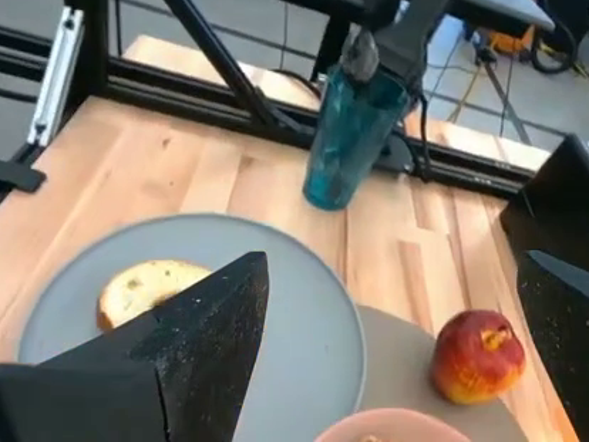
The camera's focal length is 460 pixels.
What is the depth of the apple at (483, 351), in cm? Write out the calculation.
Physical span ≈ 8.1 cm
Opposite edges: (433, 380), (513, 334)
Span in pixels = √((513 - 433)² + (380 - 334)²) = 92 px
Distance = focal length · physical span / span in pixels = 460 · 8.1 / 92 = 40.5 cm
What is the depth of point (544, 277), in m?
0.094
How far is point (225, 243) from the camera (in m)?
0.457
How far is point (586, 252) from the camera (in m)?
0.495
